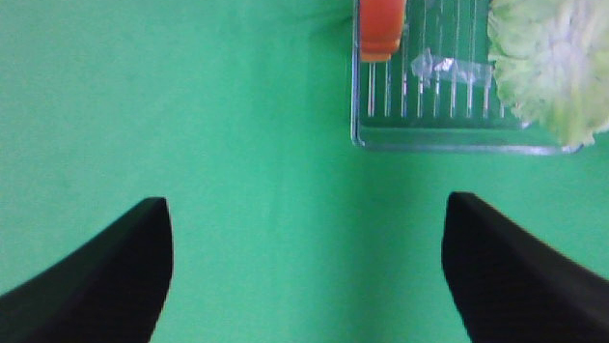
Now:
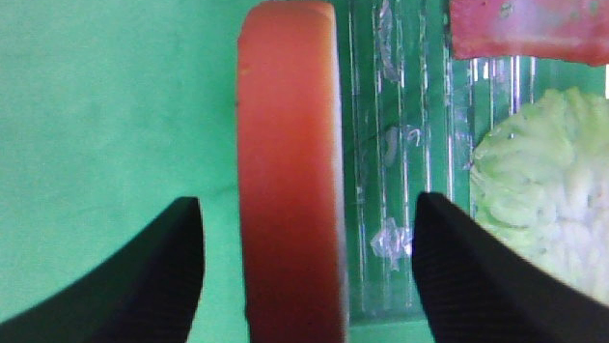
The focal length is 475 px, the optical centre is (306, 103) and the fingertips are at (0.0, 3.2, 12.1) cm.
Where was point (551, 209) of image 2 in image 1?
[545, 39]
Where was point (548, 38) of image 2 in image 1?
out of view
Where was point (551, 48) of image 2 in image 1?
out of view
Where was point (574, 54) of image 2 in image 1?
out of view
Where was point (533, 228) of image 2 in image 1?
[532, 57]
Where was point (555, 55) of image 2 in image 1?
out of view
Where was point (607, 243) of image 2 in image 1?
[580, 44]
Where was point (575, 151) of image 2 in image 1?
out of view
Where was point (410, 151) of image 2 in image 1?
out of view
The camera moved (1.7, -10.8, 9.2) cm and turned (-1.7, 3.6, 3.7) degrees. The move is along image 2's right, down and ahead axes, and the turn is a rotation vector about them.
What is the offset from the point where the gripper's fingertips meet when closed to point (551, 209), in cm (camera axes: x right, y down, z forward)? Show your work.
In image 1: (545, 39)
Lens distortion: small
Corrected for the turn = (545, 39) rotated by (1.7, -3.6, -3.7) degrees = (505, 13)
Shift in y = 13 − 209 = -196 px
Pixels from centre = 13 − 103 = -90 px
Depth = (focal length × move down − pixels from centre × move ahead) / shift = (475 × (-10.8) − (-90) × 9.2) / (-196) = (-5130 − (-828)) / (-196) = -4302 / (-196) = 21.9 cm
Right of the camera = (x − centre x) × depth / focal length = (551 − 306) × 21.9 / 475 = 11.3 cm
Down from the camera = (y − centre y) × depth / focal length = (209 − 103) × 21.9 / 475 = 4.9 cm
Offset = (right, down, depth) − fingertips = (11.3, 4.9, 21.9) − (0.0, 3.2, 12.1) = (11.3, 1.7, 9.8) cm
If I closed now, would that point be between the fingertips? no
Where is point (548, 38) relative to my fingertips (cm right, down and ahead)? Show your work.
In image 1: out of view, so can't triangulate
Estimated depth ≈ 21.6 cm
Right of the camera = (x − centre x) × depth / focal length = (548 − 306) × 21.6 / 475 = 11.0 cm
Down from the camera = (y − centre y) × depth / focal length = (38 − 103) × 21.6 / 475 = -3.0 cm
Offset = (right, down, depth) − fingertips = (11.0, -3.0, 21.6) − (0.0, 3.2, 12.1) = (11.0, -6.2, 9.5) cm
If I closed now, would that point be between the fingertips? no
